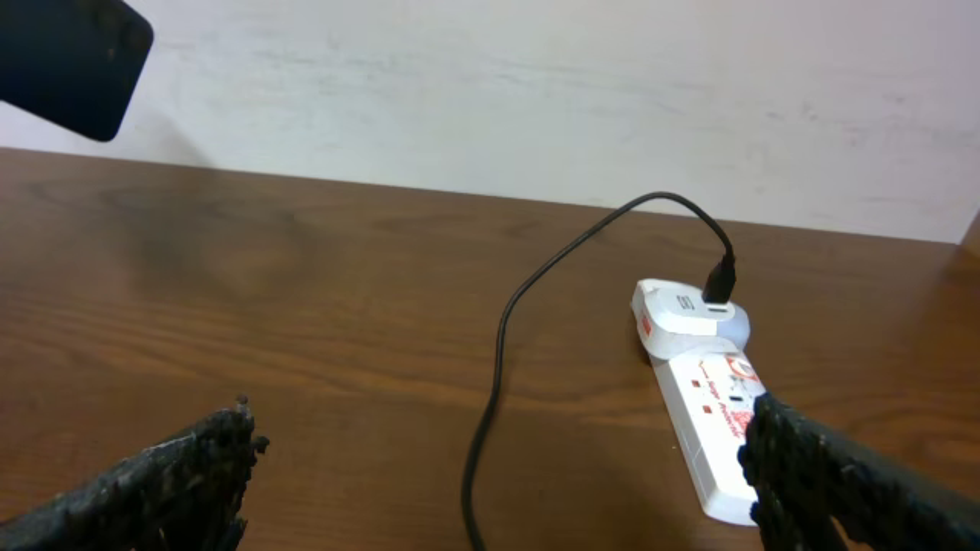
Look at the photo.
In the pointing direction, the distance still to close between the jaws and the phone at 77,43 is 19.5 centimetres.
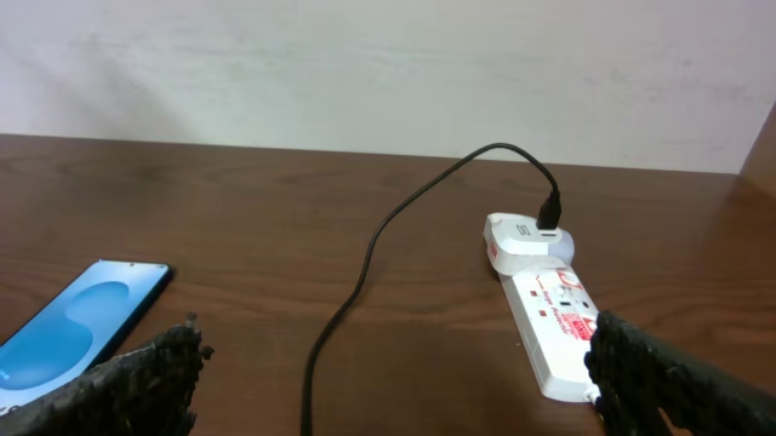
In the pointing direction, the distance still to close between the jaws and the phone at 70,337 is 14.5 centimetres.
